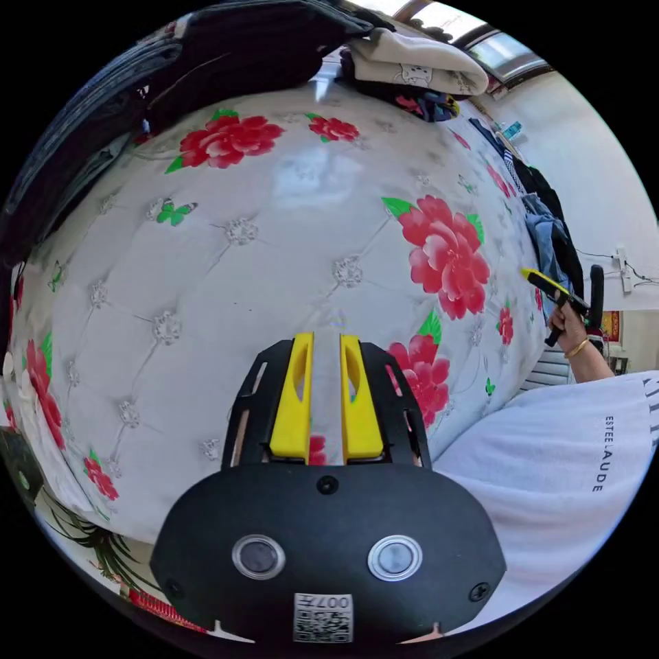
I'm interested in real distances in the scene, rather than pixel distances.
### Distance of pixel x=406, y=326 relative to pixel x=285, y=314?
Approximately 0.14 meters

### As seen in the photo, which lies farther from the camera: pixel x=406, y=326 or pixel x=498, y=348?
Pixel x=498, y=348

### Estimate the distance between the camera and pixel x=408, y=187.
Approximately 0.24 meters

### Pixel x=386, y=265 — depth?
Approximately 0.22 meters

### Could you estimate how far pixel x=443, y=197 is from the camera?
Approximately 0.26 meters

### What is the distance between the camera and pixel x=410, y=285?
Approximately 0.23 meters

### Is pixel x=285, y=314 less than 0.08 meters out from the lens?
No

